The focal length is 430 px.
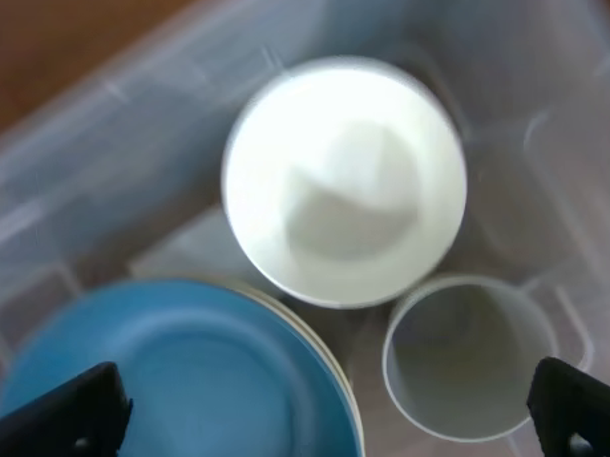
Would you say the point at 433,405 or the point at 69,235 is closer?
the point at 433,405

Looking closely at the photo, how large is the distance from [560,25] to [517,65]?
0.034 metres

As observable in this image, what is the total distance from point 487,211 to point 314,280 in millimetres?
122

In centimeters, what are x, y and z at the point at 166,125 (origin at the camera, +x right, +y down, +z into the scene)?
(-6.3, -4.7, 20.3)

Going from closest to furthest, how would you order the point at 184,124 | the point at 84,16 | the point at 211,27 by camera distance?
the point at 211,27, the point at 184,124, the point at 84,16

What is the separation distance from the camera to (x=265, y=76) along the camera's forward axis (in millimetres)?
206

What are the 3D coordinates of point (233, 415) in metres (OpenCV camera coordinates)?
(-0.045, 0.118, 0.274)

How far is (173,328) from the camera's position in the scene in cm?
26.7

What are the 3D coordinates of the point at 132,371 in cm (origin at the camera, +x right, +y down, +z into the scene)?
(-10.9, 9.0, 27.9)

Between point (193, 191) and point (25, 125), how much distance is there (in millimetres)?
128

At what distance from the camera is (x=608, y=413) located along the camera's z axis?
0.219 feet

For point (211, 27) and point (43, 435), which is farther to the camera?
point (211, 27)

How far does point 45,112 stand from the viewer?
1.000 feet

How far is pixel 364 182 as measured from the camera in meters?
0.250

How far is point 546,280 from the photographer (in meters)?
0.266

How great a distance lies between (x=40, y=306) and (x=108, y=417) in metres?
0.267

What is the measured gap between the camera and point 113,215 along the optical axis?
0.968ft

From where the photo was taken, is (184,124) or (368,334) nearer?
(184,124)

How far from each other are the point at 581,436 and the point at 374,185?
185 millimetres

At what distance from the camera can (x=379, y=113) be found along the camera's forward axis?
0.216 meters

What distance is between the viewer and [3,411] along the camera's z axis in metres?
0.248

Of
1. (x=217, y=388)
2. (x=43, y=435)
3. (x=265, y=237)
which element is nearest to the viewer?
(x=43, y=435)
